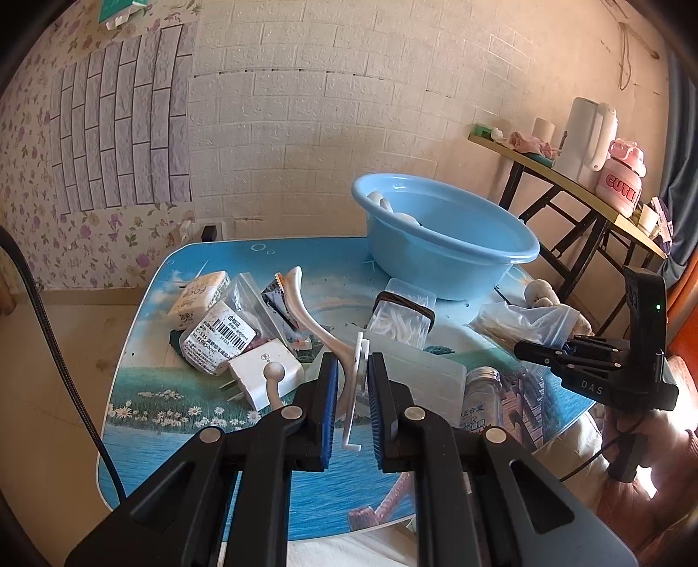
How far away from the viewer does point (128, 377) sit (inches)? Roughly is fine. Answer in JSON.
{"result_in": 6}

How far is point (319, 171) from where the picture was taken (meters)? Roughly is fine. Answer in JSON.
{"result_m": 0.74}

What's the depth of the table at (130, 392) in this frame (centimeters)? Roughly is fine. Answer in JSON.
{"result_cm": 15}

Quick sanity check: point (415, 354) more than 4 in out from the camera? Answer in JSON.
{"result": true}

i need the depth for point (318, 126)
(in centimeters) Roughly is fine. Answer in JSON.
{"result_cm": 65}

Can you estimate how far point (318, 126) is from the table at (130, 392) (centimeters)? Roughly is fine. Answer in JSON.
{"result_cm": 74}

